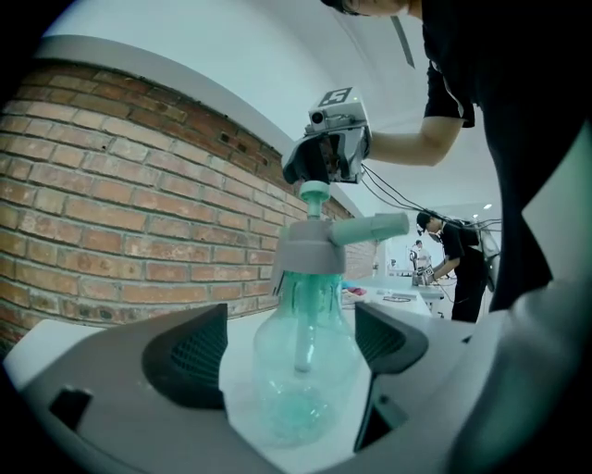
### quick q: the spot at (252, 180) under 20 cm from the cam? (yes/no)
no

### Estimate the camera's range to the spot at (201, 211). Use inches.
Roughly 14.1 in.

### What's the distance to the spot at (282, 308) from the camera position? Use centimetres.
I'd say 11.9 cm.

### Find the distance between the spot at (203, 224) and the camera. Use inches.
Approximately 14.2 in.

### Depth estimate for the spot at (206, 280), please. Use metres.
Approximately 0.357 m.

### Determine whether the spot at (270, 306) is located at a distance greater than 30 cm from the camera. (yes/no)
yes

